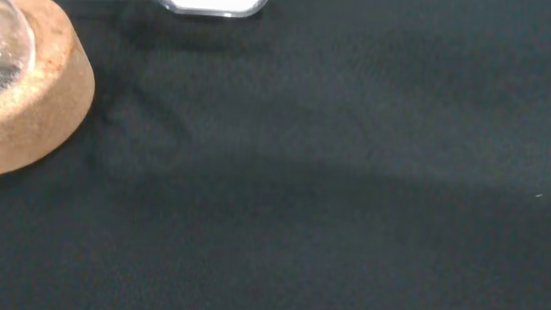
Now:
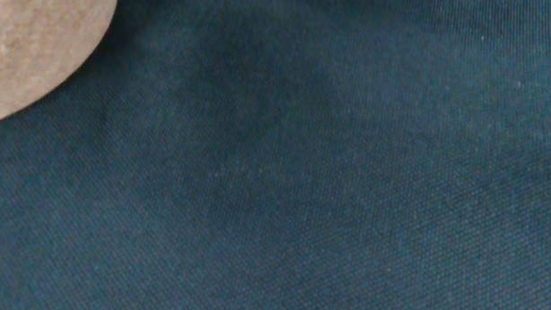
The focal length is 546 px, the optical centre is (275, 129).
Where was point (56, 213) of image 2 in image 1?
[67, 211]
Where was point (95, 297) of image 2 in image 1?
[91, 251]
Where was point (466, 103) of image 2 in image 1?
[289, 139]
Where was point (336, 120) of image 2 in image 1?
[219, 152]
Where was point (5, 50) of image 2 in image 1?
[37, 127]
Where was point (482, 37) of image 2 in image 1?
[301, 101]
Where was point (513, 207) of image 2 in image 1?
[307, 191]
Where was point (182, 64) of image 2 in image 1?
[133, 126]
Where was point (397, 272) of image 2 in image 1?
[246, 227]
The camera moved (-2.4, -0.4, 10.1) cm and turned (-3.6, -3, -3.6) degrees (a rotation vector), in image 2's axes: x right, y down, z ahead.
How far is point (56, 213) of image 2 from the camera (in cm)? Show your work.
Same point in image 1: (67, 211)
Lens distortion: small
Without the rotation = (67, 211) rotated by (3.6, 3, 3.6) degrees = (97, 163)
Shift in y = 163 - 213 = -50 px
Pixels from centre = 163 - 129 = 34 px
Depth = (focal length * move down - pixels from centre * move ahead) / shift = (546 * (-0.4) - 34 * 10.1) / (-50) = (-218.4 - 343.4) / (-50) = -561.8 / (-50) = 11.2 cm
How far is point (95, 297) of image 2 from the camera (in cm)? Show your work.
Same point in image 1: (91, 251)
Lens distortion: small
Without the rotation = (91, 251) rotated by (3.6, 3, 3.6) degrees = (118, 203)
Shift in y = 203 - 297 = -94 px
Pixels from centre = 203 - 129 = 74 px
Depth = (focal length * move down - pixels from centre * move ahead) / shift = (546 * (-0.4) - 74 * 10.1) / (-94) = (-218.4 - 747.4) / (-94) = -965.8 / (-94) = 10.3 cm
